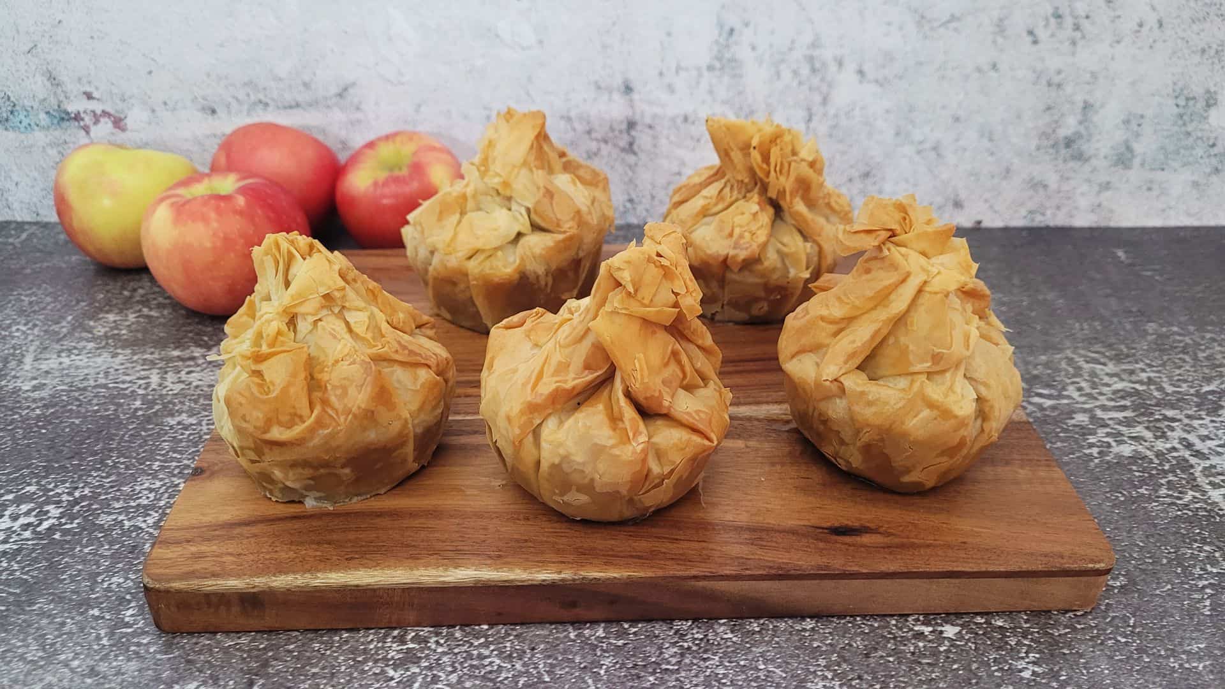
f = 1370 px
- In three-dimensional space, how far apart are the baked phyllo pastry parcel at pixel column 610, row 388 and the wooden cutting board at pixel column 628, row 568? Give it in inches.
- 2.4 in.
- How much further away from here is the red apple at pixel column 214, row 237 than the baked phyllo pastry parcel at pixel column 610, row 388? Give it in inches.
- 6.1 in.
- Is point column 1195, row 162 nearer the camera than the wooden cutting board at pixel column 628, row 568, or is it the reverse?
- The wooden cutting board at pixel column 628, row 568.
